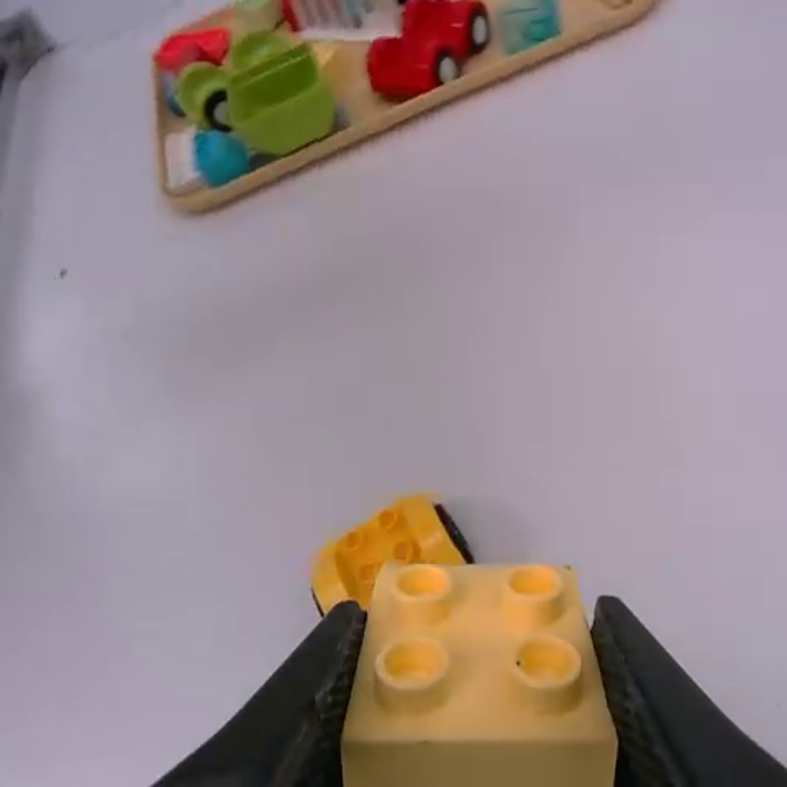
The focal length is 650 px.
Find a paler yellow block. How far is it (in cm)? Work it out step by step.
Location: (477, 692)
Endpoints: (356, 675), (599, 675)
Size in the image = 599 - 356 = 243 px
True size ≈ 3.0 cm
Depth = focal length × true size / size in the image = 650 × 3.0 / 243 = 8.0 cm
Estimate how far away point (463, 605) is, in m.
0.091
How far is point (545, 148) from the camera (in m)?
0.388
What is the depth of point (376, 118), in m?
0.425
